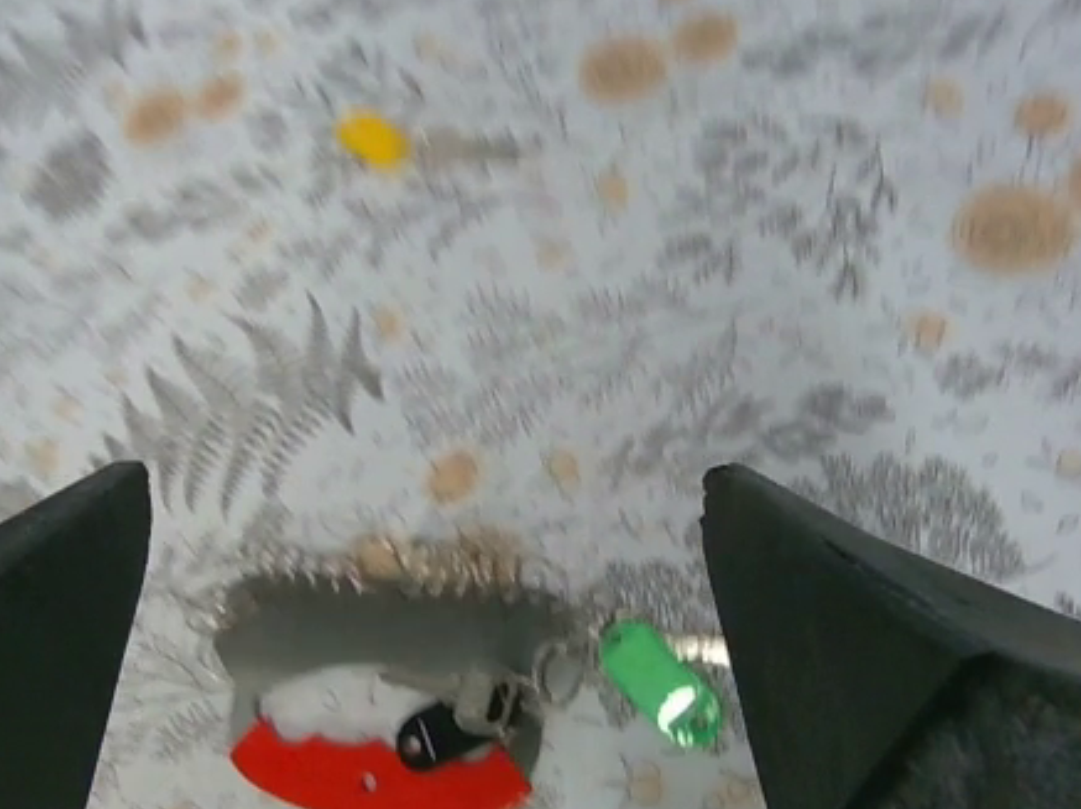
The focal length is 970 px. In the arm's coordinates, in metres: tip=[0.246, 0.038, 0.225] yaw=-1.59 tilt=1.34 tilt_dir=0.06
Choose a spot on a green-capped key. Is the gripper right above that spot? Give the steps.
Green-capped key: at (644, 666)
Where the gripper would land: (635, 680)
Error right in the image ≈ 0.004 m
Error up in the image ≈ 0.005 m
Image right, in the arm's axes = (cos(yaw), sin(yaw)) = (cos(-1.59), sin(-1.59)) = (-0.019, -1.000)
Image up, in the arm's axes = (-sin(yaw), cos(yaw)) = (1.000, -0.019)
Move = error right * image right + error up * image up = 0.004 * (-0.019, -1.000) + 0.005 * (1.000, -0.019) = (0.005, -0.004) m
New position = tip + move = (0.246, 0.038) + (0.005, -0.004) = (0.251, 0.034) m
Length of the move = sqrt(0.005^2 + (-0.004)^2) = 0.006 m
Lined up (within 0.02 m)? 0.006 < 0.02, so yes
